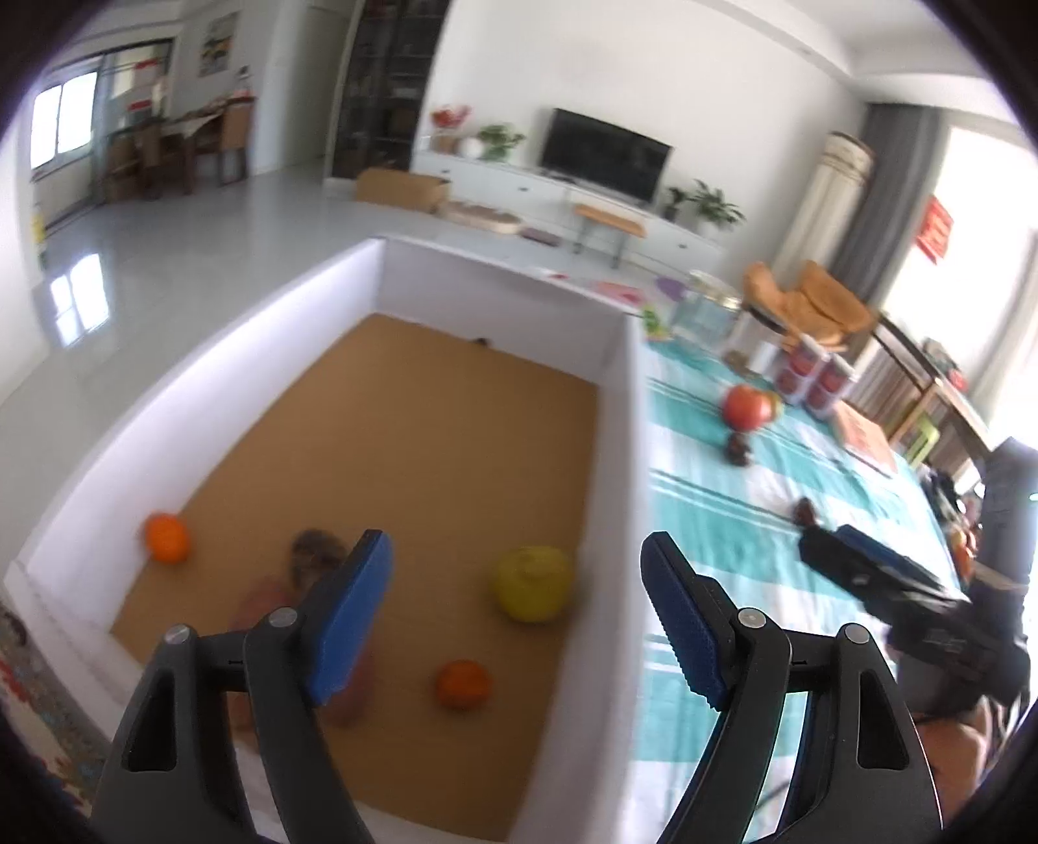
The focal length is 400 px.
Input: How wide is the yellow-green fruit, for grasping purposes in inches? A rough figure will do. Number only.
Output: 2
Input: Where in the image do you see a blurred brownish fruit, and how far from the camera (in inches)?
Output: x=312, y=552, 8 inches
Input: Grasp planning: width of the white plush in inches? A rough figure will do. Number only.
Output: White plush not found
